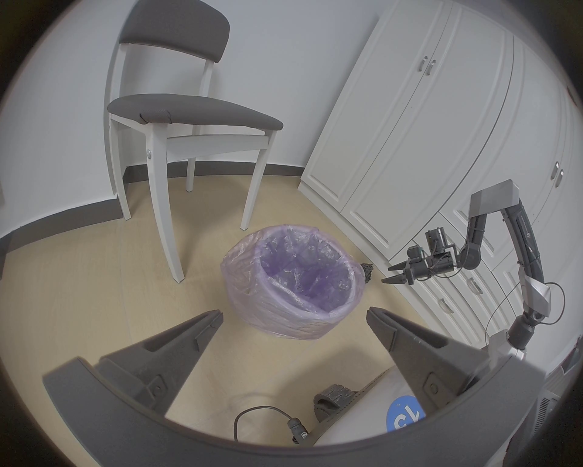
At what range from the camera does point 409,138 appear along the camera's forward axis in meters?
0.550

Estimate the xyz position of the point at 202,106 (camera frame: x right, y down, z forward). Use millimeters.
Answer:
(-130, -190, 173)

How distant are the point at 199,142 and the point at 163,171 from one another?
0.079 metres

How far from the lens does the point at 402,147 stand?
1.925 ft

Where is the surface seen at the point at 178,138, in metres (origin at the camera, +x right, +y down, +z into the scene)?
(-0.176, -0.150, 0.189)

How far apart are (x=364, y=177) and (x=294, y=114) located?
62.8 cm

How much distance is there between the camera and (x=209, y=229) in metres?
0.584

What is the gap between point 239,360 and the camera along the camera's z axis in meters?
0.319

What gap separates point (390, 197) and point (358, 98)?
0.581 meters

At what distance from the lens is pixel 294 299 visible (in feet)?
0.759

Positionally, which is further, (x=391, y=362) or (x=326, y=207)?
(x=326, y=207)

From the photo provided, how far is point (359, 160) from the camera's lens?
0.765 meters

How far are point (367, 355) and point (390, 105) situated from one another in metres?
1.094

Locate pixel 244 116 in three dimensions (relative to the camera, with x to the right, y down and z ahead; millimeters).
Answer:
(-89, -228, 254)

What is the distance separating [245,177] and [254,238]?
823mm

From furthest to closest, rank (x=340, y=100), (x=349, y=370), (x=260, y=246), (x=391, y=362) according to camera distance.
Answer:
(x=340, y=100), (x=391, y=362), (x=349, y=370), (x=260, y=246)

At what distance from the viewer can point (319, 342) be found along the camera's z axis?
1.402 feet

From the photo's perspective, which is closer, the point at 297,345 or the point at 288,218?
the point at 297,345

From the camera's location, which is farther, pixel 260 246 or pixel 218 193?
pixel 218 193

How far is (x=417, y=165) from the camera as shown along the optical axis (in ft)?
1.850

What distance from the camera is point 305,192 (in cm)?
111.6

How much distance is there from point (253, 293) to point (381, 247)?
0.777 metres

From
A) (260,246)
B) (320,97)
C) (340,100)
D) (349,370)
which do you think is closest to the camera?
(260,246)
